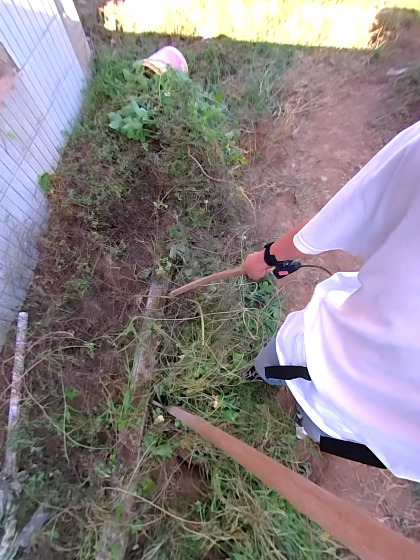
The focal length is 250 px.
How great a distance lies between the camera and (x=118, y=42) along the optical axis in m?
1.99

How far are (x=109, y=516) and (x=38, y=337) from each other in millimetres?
823

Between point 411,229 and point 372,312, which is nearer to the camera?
point 411,229

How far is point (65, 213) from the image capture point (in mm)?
1491

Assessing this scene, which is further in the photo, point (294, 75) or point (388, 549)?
point (294, 75)

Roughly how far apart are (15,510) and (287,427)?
1264mm

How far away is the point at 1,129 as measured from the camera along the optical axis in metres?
1.24

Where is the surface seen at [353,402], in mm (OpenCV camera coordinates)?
(212, 180, 363)

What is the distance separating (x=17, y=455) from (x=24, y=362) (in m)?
0.41

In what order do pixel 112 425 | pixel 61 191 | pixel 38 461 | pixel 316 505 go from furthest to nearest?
pixel 61 191, pixel 38 461, pixel 112 425, pixel 316 505

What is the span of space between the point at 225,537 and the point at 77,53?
2.81 metres

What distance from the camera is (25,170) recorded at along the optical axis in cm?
140.9

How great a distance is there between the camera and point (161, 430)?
1.08 m

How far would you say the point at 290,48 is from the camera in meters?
2.00

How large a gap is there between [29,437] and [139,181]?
142.2 cm

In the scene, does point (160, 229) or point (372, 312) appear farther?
point (160, 229)

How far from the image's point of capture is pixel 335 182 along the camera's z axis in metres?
1.69

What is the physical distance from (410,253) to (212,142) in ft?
4.51

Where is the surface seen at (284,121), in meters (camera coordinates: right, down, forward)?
(0.522, -1.118, 1.728)

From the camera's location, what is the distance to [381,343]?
0.924ft

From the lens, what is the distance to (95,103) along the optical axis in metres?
1.73

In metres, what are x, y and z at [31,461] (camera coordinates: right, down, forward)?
(-0.826, 0.836, 1.134)

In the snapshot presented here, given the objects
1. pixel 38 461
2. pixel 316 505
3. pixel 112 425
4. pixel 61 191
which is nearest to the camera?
pixel 316 505
